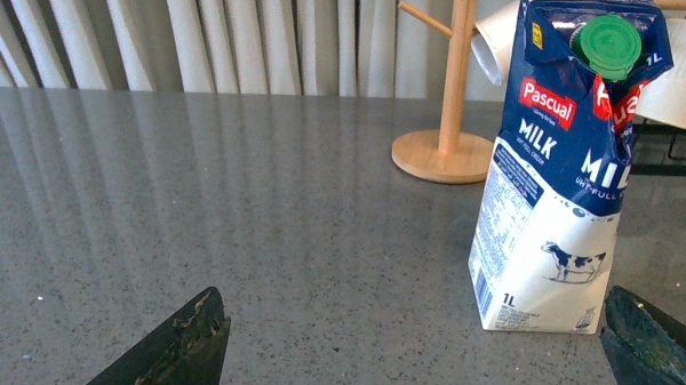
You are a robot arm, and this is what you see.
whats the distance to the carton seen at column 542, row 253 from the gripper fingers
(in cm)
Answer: Looks like 17.4 cm.
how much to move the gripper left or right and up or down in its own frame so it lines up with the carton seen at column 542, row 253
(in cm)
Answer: The sideways and vertical offset from the gripper's axis to the carton seen at column 542, row 253 is 8.9 cm to the right and 8.2 cm down.
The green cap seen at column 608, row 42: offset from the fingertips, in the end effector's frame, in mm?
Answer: It's 108 mm to the right, 25 mm up and 148 mm forward.
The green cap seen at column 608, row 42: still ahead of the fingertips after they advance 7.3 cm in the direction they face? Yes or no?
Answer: Yes.
